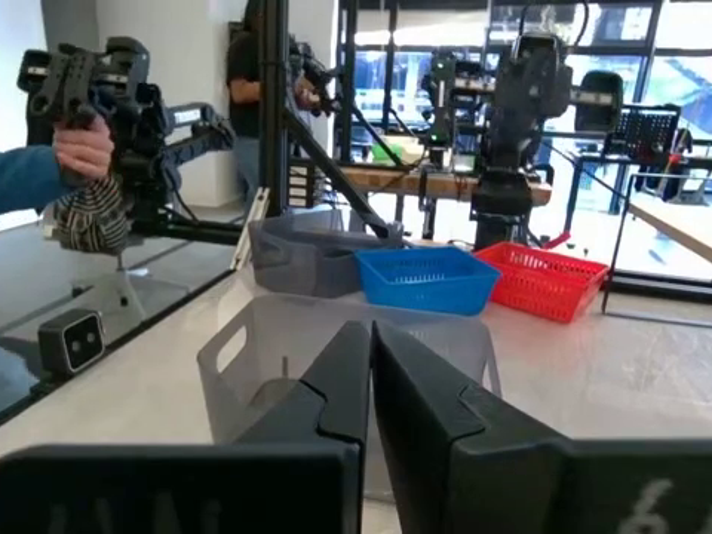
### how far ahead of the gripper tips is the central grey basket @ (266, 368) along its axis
11.6 inches forward.

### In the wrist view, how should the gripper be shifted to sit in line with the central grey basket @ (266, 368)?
3.0 inches to the left and 7.4 inches down to line up with the central grey basket @ (266, 368).

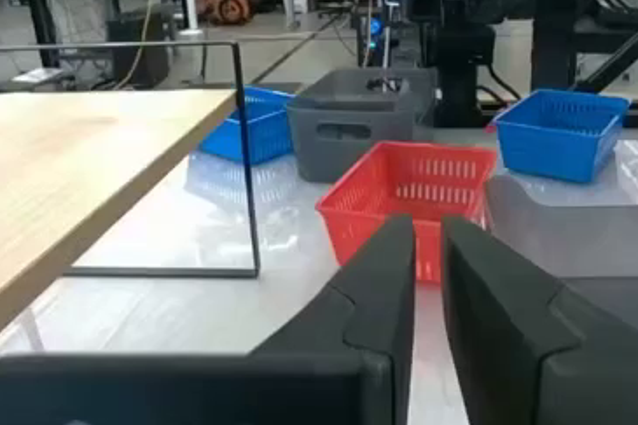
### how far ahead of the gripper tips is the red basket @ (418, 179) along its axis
15.9 inches forward.

